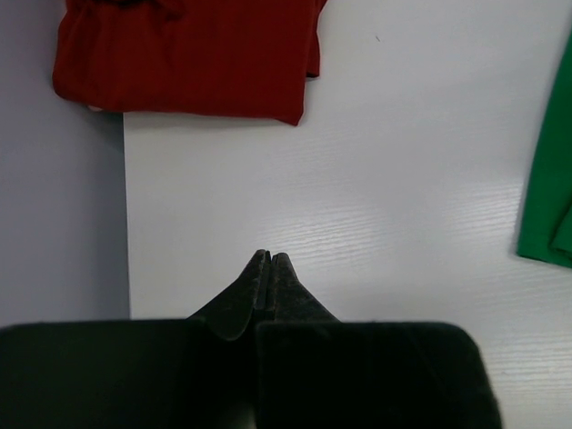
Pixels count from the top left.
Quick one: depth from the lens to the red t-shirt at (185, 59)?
32.1 cm

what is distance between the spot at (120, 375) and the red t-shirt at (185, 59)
33.7 cm

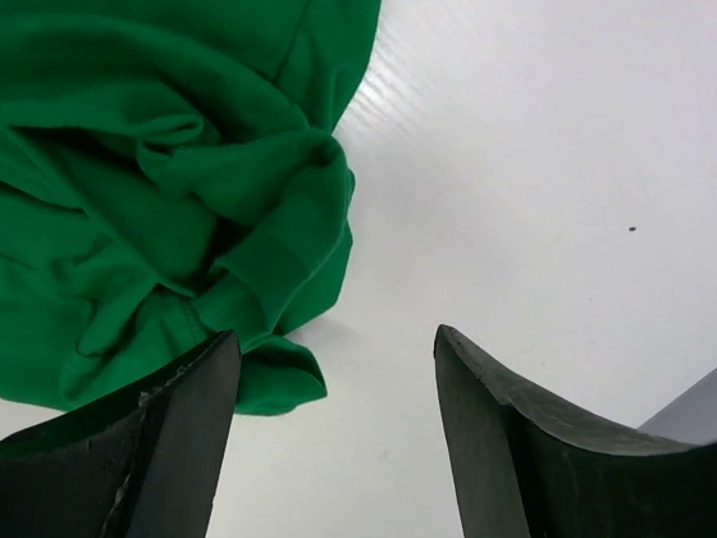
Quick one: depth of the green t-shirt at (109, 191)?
16.6 cm

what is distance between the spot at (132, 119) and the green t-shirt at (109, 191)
2.9 cm

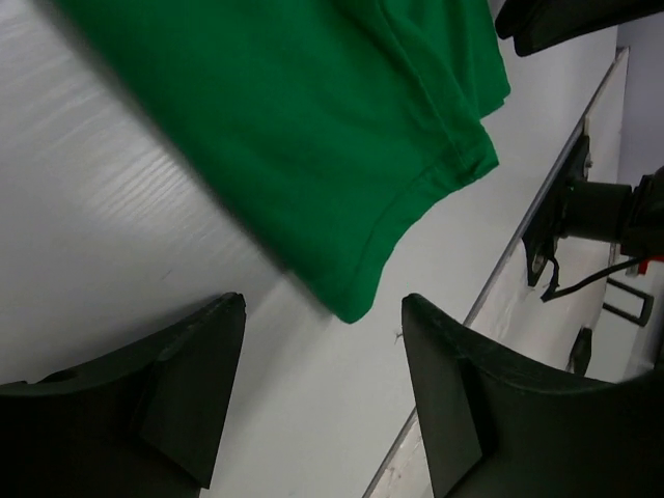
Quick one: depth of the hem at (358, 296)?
18.7 cm

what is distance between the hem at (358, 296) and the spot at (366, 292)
0.5 cm

